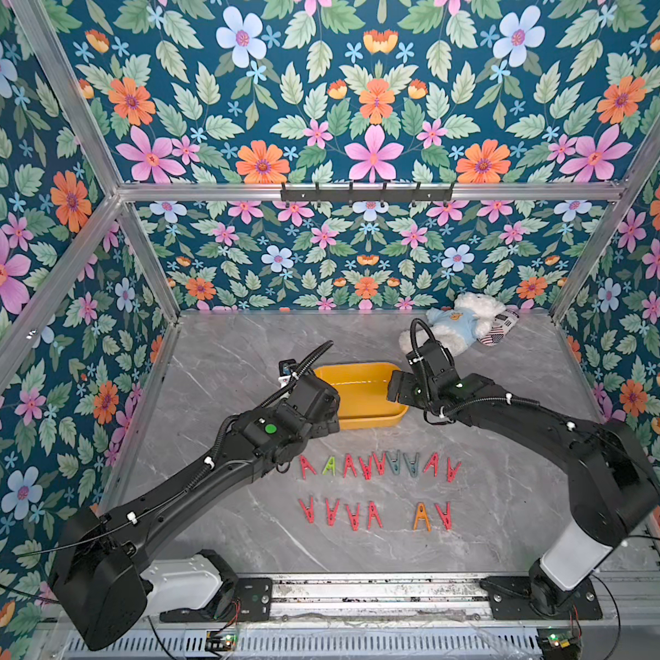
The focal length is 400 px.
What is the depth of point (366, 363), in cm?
108.1
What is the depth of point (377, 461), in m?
0.923
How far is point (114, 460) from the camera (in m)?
0.983
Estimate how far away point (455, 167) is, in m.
0.920
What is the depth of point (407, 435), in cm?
97.3
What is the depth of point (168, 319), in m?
1.247
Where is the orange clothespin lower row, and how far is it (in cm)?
(421, 513), 84.3 cm
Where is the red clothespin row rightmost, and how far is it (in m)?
(451, 472), 0.901 m
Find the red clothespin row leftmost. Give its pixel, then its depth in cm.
(304, 462), 91.9 cm
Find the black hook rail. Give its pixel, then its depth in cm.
(318, 195), 94.1 cm
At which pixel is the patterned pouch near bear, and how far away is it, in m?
(502, 322), 1.155 m
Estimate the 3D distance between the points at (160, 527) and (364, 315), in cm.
89.0
